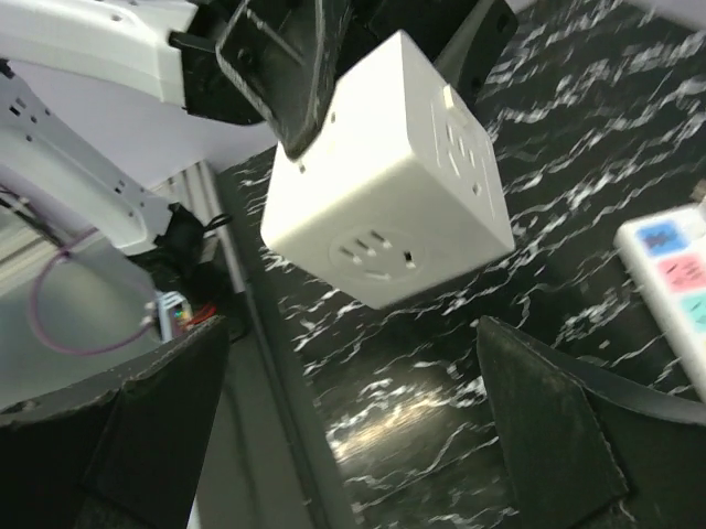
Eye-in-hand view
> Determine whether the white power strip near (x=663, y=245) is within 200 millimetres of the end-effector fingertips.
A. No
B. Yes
A.
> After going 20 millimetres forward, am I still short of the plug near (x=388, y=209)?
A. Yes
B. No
B.
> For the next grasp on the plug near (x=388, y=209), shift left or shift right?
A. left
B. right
B.
